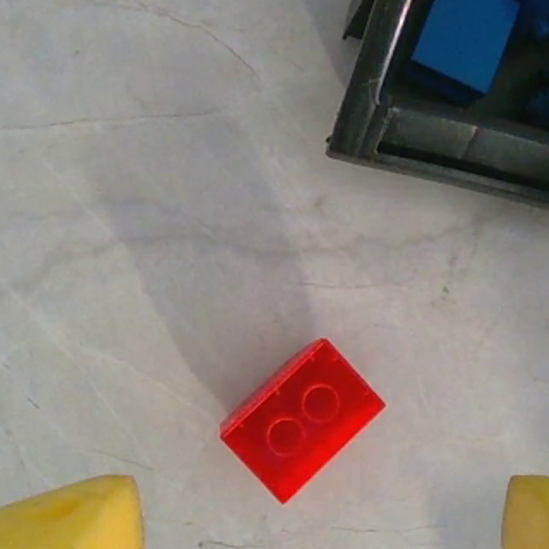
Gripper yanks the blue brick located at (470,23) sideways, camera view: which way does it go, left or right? Left
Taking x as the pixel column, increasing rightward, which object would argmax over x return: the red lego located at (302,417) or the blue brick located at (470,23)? The blue brick
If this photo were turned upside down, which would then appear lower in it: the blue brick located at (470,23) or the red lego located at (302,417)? The blue brick
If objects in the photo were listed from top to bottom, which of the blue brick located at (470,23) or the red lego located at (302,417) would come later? The red lego
